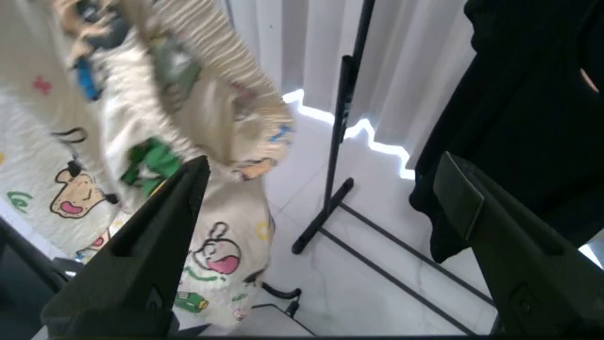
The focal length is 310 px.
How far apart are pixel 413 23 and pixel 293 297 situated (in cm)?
104.5

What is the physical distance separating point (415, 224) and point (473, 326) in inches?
15.71

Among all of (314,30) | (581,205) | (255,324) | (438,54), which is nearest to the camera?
(581,205)

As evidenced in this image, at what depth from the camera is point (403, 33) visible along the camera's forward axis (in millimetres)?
1099

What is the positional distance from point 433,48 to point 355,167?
0.569m

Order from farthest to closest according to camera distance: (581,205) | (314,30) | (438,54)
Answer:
(314,30) > (438,54) > (581,205)

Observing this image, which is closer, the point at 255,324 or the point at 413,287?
the point at 255,324

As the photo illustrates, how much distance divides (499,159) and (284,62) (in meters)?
1.240

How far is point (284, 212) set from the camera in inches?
50.39

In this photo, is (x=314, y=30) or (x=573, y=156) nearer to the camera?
(x=573, y=156)

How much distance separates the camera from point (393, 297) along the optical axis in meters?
1.097

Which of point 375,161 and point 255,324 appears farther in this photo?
point 375,161

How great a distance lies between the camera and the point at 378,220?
4.115 ft

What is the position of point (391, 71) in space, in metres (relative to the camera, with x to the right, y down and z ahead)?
(0.378, -0.413, 1.243)

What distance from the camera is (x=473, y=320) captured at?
105.4 centimetres

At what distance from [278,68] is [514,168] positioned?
1.311 m

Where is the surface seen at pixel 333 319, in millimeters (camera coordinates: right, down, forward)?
(120, 513, 1055)

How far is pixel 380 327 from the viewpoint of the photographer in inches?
41.18

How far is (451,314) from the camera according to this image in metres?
1.065

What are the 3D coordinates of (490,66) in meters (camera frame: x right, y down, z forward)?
(0.350, -0.193, 0.549)

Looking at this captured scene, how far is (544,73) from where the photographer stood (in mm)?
454

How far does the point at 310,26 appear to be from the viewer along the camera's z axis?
1315 millimetres

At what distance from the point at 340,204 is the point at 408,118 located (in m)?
0.483
